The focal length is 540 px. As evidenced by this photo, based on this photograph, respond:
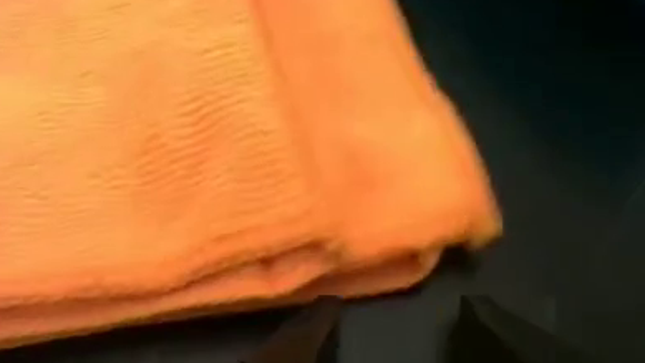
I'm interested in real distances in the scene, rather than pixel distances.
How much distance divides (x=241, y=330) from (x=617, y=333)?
7.8 cm

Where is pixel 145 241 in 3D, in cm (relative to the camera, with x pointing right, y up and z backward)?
(-3.3, -1.1, -10.2)

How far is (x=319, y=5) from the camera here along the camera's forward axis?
141 mm

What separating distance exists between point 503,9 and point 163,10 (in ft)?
0.318

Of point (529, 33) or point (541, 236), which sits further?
point (529, 33)

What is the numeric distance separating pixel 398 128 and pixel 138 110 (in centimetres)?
5.7

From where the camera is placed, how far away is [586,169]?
12.9 centimetres

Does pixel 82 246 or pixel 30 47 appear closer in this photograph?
pixel 82 246

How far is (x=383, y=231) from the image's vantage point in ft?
0.346

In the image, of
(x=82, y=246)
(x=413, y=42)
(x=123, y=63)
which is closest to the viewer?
(x=82, y=246)

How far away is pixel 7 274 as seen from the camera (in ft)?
0.329

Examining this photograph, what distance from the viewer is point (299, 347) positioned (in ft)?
0.255

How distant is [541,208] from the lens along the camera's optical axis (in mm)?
123

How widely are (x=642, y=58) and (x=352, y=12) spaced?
0.084 metres

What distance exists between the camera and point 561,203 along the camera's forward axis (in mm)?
124

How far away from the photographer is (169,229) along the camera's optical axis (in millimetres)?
102

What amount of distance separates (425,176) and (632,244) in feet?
0.170

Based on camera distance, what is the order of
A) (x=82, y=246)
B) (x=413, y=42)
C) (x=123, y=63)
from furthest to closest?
(x=413, y=42)
(x=123, y=63)
(x=82, y=246)

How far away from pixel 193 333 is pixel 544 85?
11.0 cm

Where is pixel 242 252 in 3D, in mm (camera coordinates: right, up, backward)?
(-14, -13, -98)

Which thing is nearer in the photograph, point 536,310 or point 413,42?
point 536,310

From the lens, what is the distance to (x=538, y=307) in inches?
4.31

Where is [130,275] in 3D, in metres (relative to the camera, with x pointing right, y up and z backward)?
(-0.035, -0.017, -0.098)
